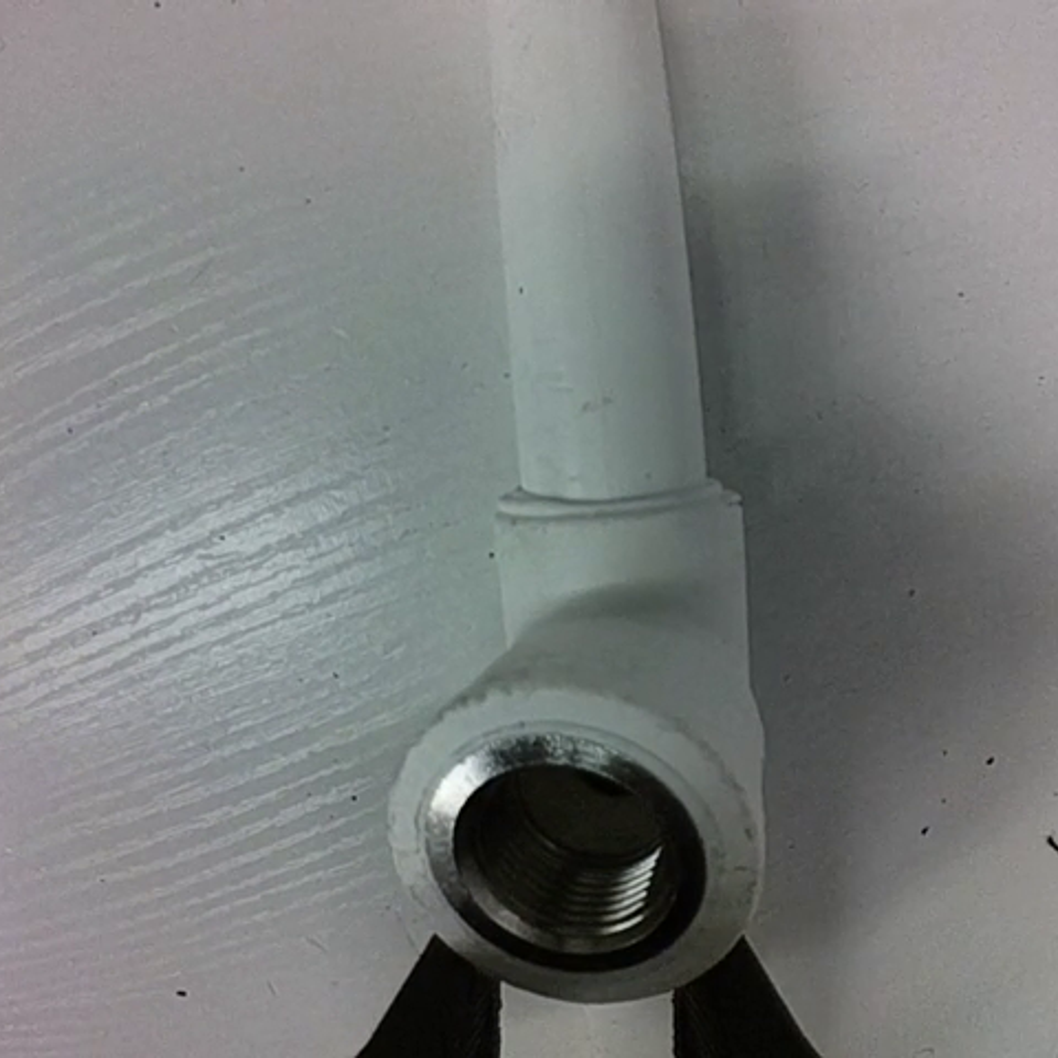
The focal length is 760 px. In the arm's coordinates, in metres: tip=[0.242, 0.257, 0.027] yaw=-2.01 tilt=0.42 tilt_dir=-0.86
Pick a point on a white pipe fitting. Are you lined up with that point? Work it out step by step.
White pipe fitting: at (576, 803)
Spot straight below the gripper: (604, 910)
Offset right in the picture ~ -0.006 m
Offset up in the picture ~ 0.022 m
Picture right, in the arm's axes = (cos(yaw), sin(yaw)) = (cos(-2.01), sin(-2.01)) = (-0.425, -0.905)
Picture up, in the arm's axes = (-sin(yaw), cos(yaw)) = (0.905, -0.425)
Move = offset right * picture right + offset up * picture up = -0.006 * (-0.425, -0.905) + 0.022 * (0.905, -0.425) = (0.022, -0.004) m
New position = tip + move = (0.242, 0.257) + (0.022, -0.004) = (0.264, 0.253) m
Distance to move = sqrt(0.022**2 + (-0.004)**2) = 0.022 m
Lined up (within 0.02 m)? 0.022 >= 0.02, so no
